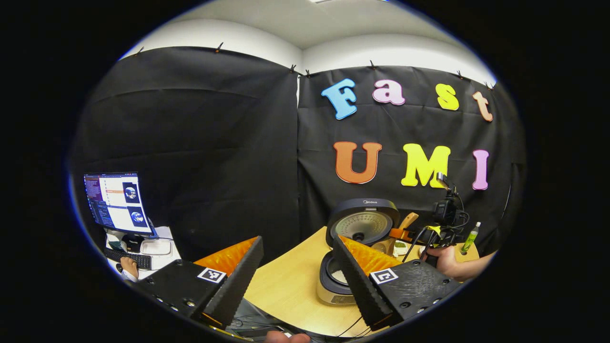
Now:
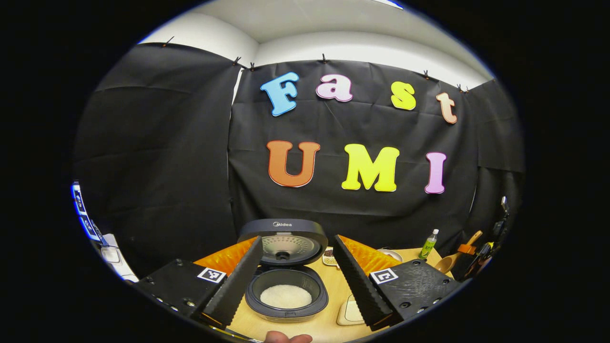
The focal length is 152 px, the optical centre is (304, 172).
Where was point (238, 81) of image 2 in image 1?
[298, 87]
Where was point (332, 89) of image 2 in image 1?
[387, 94]
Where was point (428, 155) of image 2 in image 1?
[474, 153]
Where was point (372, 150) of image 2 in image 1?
[427, 149]
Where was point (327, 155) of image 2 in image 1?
[388, 154]
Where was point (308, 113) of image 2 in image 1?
[368, 116]
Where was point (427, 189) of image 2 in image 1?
[474, 186]
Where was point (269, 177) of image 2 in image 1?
[336, 175]
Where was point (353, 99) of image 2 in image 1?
[406, 102]
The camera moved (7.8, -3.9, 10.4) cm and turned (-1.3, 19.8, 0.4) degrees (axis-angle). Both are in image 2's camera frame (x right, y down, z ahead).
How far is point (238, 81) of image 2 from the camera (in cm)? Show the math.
In image 1: (298, 87)
Lens distortion: too large to triangulate
Depth ≈ 85.8 cm
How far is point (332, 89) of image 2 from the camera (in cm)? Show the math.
In image 1: (387, 94)
Lens distortion: too large to triangulate
Depth ≈ 78.8 cm
